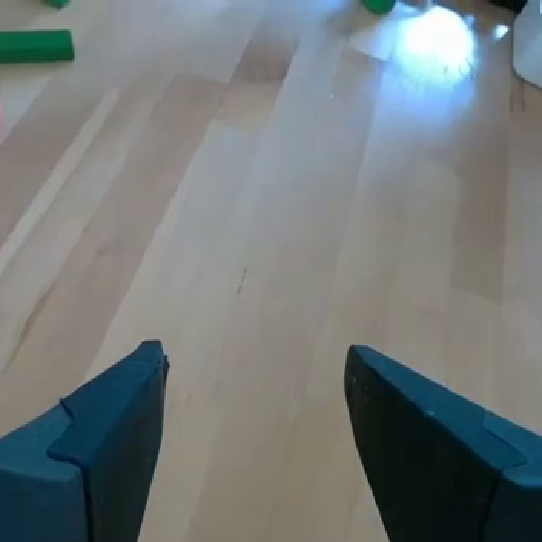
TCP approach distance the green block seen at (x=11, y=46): 37 cm
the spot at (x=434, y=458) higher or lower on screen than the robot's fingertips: lower
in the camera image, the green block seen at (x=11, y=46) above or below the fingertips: above
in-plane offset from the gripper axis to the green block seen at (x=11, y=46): left by 18 cm; up by 10 cm
